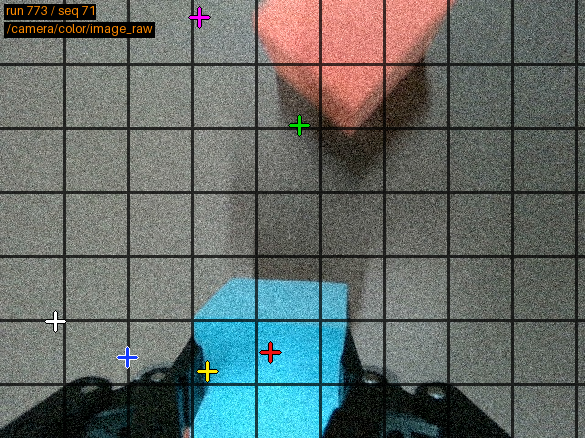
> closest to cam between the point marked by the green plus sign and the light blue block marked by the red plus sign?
the light blue block marked by the red plus sign
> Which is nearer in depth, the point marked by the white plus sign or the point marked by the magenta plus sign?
the point marked by the magenta plus sign
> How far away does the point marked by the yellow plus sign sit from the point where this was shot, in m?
about 0.136 meters
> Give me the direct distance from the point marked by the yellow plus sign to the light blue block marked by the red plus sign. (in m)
about 0.026 meters
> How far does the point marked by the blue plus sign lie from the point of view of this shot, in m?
about 0.243 meters
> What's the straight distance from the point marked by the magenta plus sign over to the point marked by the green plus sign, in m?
about 0.092 meters
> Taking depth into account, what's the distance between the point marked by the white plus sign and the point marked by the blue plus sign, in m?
about 0.059 meters
